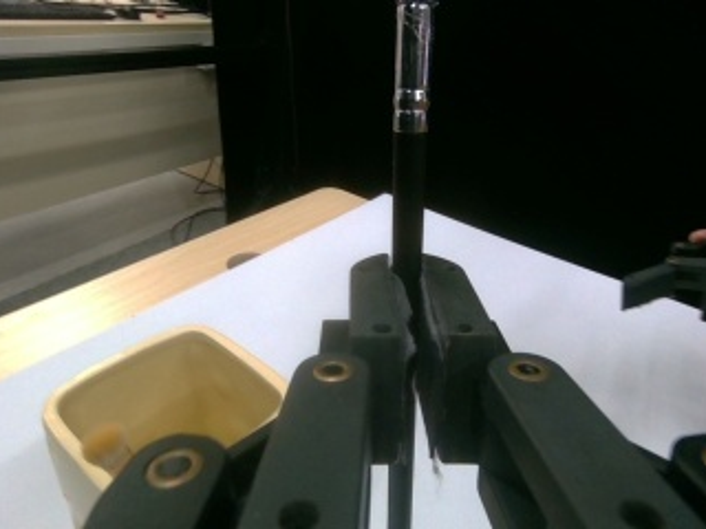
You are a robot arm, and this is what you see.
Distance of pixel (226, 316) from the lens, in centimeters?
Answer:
41.9 cm.
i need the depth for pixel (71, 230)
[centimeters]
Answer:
165.3 cm.
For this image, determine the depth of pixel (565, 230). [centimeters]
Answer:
104.2 cm.
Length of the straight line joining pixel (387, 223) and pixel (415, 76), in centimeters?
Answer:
52.2 cm.
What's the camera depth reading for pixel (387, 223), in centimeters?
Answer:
60.9 cm.
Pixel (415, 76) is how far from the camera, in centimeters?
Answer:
8.8 cm.
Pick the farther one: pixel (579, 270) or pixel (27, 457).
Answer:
Pixel (579, 270).
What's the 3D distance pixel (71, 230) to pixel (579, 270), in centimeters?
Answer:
165.7 cm.
